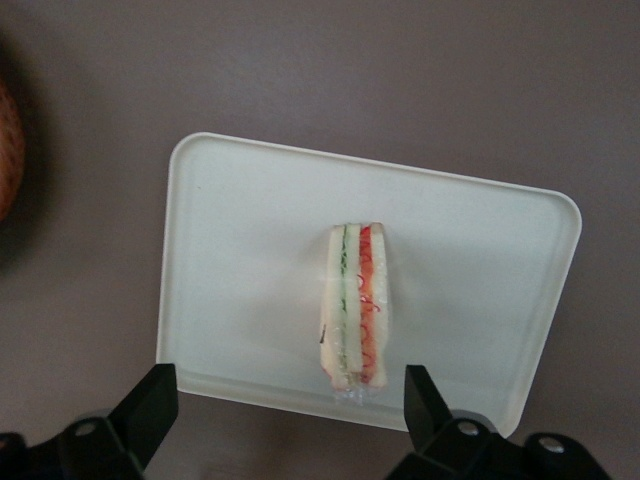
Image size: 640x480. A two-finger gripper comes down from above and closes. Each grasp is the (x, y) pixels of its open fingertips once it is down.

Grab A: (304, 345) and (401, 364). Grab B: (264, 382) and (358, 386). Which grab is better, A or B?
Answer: A

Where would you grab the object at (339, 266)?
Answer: [[311, 346], [398, 335]]

